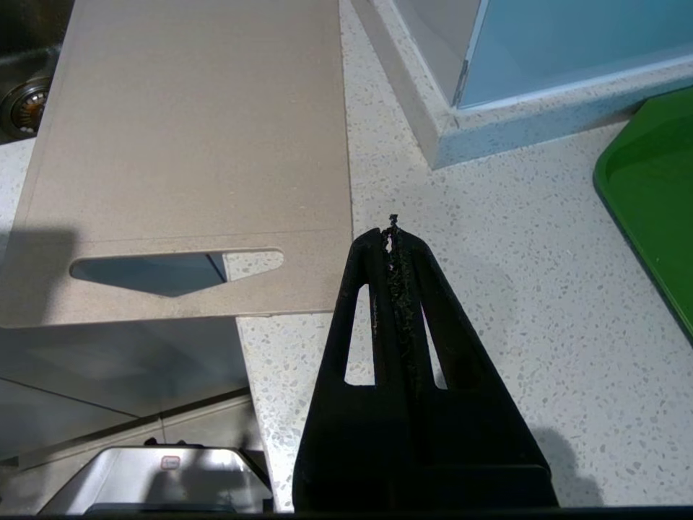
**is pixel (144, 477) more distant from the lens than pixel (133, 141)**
Yes.

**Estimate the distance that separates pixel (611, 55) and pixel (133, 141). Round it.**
0.37 m

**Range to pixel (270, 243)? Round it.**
I'd estimate 0.34 m.

